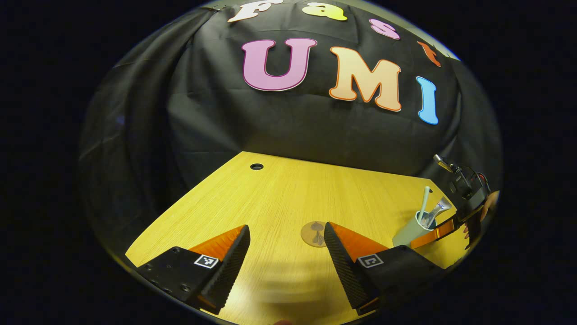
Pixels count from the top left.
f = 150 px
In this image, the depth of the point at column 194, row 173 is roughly 0.708 metres.
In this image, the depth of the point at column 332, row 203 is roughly 0.415 metres.
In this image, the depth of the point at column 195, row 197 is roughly 0.359 metres.
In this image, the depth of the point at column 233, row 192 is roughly 0.417 metres.
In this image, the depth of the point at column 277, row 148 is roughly 0.667 metres.
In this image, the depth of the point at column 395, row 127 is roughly 0.521 metres.
